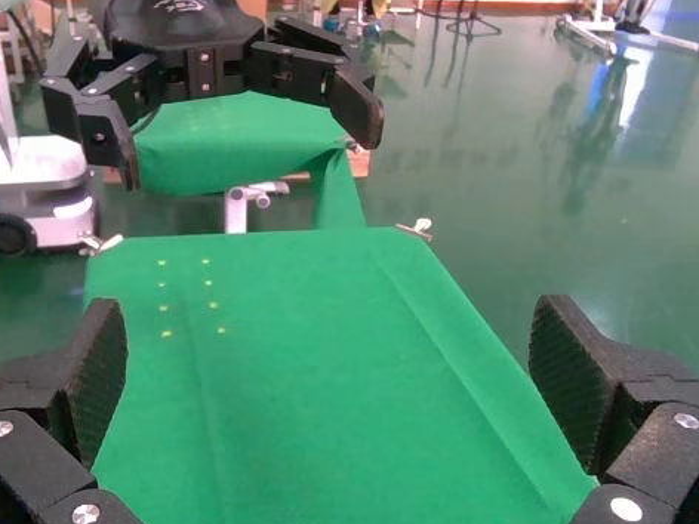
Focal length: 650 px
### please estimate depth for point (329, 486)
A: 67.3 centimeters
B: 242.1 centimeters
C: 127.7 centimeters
A: 67.3 centimeters

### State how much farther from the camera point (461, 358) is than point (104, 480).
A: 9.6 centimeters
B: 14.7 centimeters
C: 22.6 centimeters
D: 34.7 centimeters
C: 22.6 centimeters

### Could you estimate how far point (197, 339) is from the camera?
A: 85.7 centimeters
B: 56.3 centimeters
A: 85.7 centimeters

